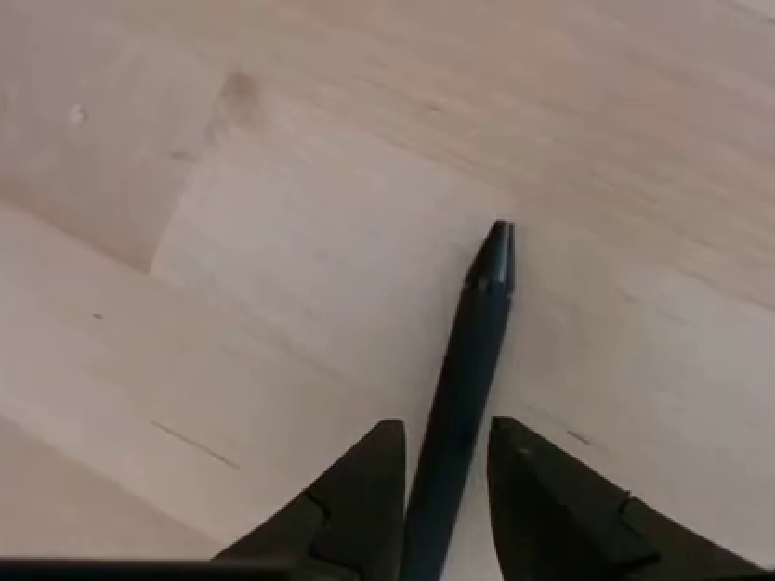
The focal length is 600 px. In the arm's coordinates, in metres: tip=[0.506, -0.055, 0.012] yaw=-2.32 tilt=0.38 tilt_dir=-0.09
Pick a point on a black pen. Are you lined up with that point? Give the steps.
Black pen: pixel (472, 335)
Going straight down, the gripper lands at: (457, 433)
Error right in the image ≈ 0.004 m
Error up in the image ≈ 0.020 m
Image right, in the arm's axes = (cos(yaw), sin(yaw)) = (cos(-2.32), sin(-2.32)) = (-0.681, -0.732)
Image up, in the arm's axes = (-sin(yaw), cos(yaw)) = (0.732, -0.681)
Move = error right × image right + error up × image up = 0.004 × (-0.681, -0.732) + 0.020 × (0.732, -0.681) = (0.012, -0.017) m
Target = tip + move = (0.506, -0.055) + (0.012, -0.017) = (0.518, -0.072) m
Distance to move = √(0.012² + (-0.017)²) = 0.021 m
Lined up (within 0.02 m)? 0.021 ≥ 0.02, so no
